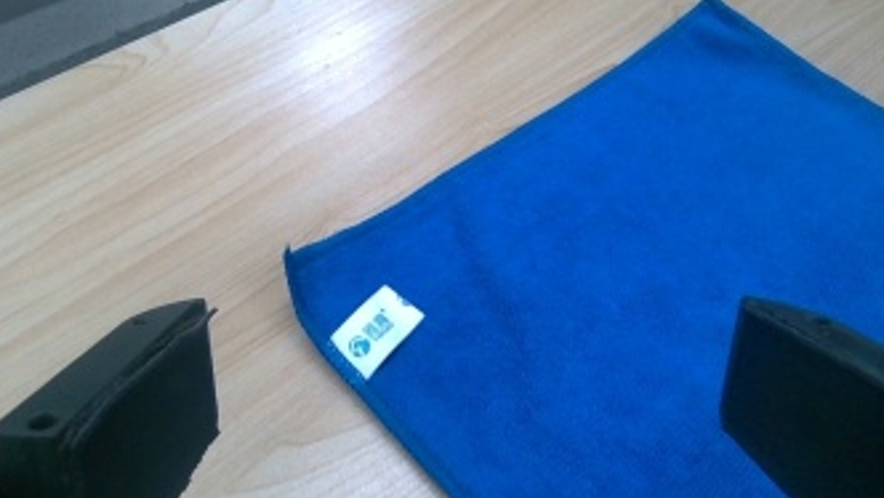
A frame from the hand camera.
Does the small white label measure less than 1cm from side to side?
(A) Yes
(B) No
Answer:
B
